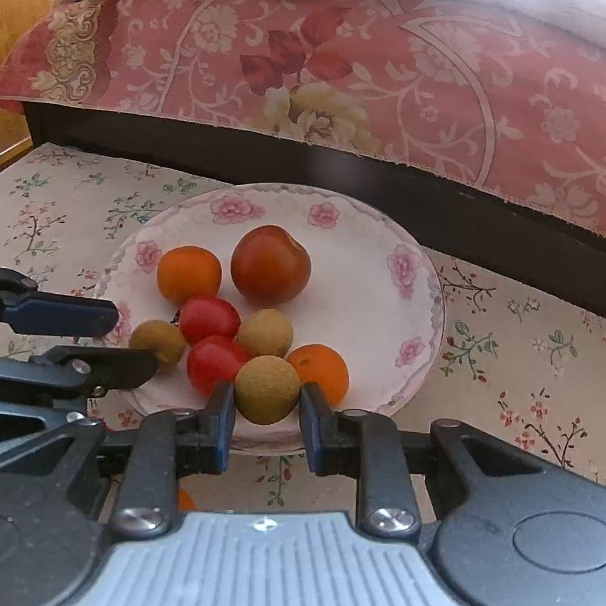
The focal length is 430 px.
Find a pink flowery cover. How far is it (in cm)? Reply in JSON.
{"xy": [496, 100], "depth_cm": 20.7}
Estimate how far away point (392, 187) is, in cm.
26.6
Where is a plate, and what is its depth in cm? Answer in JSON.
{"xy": [370, 300], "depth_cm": 23.8}
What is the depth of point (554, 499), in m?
0.049
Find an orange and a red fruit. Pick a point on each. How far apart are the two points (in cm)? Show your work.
Orange: pixel (316, 363), depth ≈ 18.4 cm
Red fruit: pixel (207, 314), depth ≈ 21.0 cm
Gap in the image plane ≈ 5.4 cm
Depth gap = 21.0 − 18.4 = 2.6 cm
Distance = √(gap in the image plane² + depth gap²) = √(5.4² + 2.6²) = 6.0 cm
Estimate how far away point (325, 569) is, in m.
0.043
